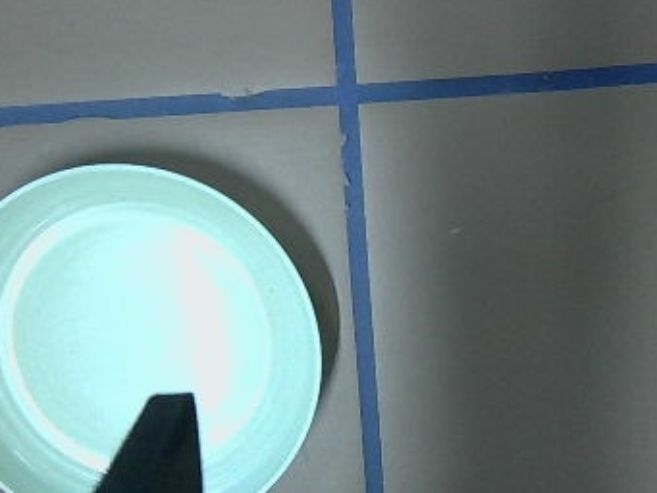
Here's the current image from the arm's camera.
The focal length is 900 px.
Input: i need the depth for the surface at 291,176
[centimeters] Leave out the unit.
Output: 45.8
Input: Not the pixel distance, the real one: how far is the surface at 291,176 from the surface at 513,116 in centimeters? Leave out the unit.
Output: 11.5
Input: Say the depth of the surface at 247,205. [centimeters] Leave out the unit.
Output: 46.4
Input: How much distance separates the camera from the surface at 474,372 in centimeters? Leave out the unit.
Output: 46.9
Input: Length of the straight line joining the surface at 261,363 and the surface at 247,205 in centimeters? Leave out the unit.
Output: 8.2
Input: How far back from the lens is the surface at 261,363 in centimeters? Leave out the unit.
Output: 47.3
